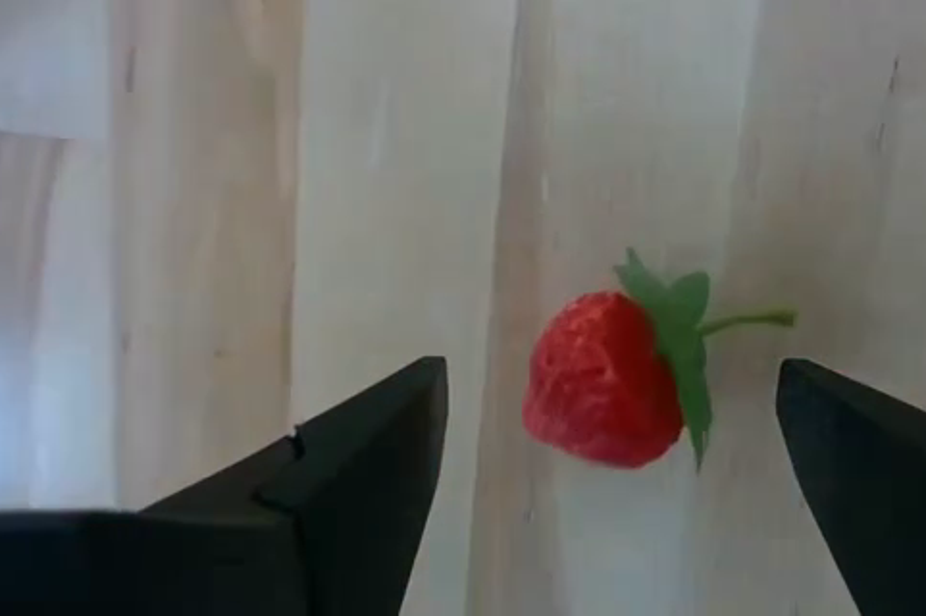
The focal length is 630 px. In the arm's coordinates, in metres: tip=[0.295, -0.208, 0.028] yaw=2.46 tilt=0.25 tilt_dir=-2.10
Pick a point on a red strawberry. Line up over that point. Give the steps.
Red strawberry: at (601, 410)
Where the gripper would land: (612, 367)
Gap right in the picture ≈ -0.002 m
Gap up in the picture ≈ -0.009 m
Picture right, in the arm's axes = (cos(yaw), sin(yaw)) = (cos(2.46), sin(2.46)) = (-0.777, 0.630)
Picture up, in the arm's axes = (-sin(yaw), cos(yaw)) = (-0.630, -0.777)
Move = gap right * picture right + gap up * picture up = -0.002 * (-0.777, 0.630) + (-0.009) * (-0.630, -0.777) = (0.007, 0.006) m
Target = tip + move = (0.295, -0.208) + (0.007, 0.006) = (0.302, -0.202) m
Length of the move = sqrt(0.007^2 + 0.006^2) = 0.009 m
Already lined up (within 0.02 m)? 0.009 < 0.02, so yes
